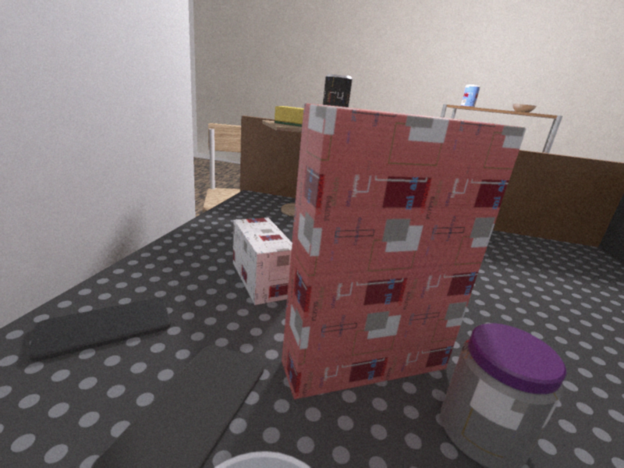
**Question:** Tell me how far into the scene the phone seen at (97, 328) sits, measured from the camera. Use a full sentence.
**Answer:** Looking through the camera, the phone seen at (97, 328) is about 0.396m away.

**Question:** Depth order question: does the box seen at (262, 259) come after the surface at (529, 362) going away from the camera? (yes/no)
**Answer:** yes

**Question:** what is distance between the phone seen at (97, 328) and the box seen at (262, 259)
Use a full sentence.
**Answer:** The box seen at (262, 259) lies at a distance from the phone seen at (97, 328) of about 0.214m.

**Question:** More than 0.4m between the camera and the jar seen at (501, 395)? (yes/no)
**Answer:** no

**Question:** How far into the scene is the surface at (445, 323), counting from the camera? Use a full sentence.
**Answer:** The range from the camera to the surface at (445, 323) is 0.370m.

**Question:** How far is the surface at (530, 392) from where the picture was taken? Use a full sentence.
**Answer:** Relative to the camera, the surface at (530, 392) sits at a depth of 0.259m.

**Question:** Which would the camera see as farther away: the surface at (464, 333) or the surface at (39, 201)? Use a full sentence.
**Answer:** Of the surface at (464, 333) and the surface at (39, 201), the one with the larger depth is the surface at (39, 201).

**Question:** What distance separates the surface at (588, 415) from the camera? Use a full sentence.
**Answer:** The camera sees the surface at (588, 415) at a depth of 0.362m.

